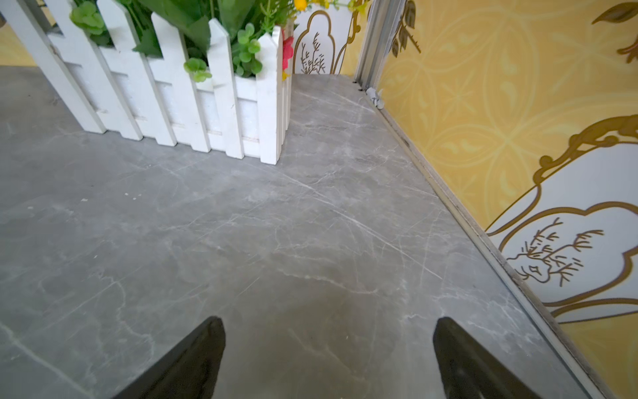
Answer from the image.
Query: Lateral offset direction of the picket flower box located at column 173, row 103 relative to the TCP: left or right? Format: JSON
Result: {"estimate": "left"}
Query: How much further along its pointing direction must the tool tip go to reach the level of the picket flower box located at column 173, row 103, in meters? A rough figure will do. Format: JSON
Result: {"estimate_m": 0.17}
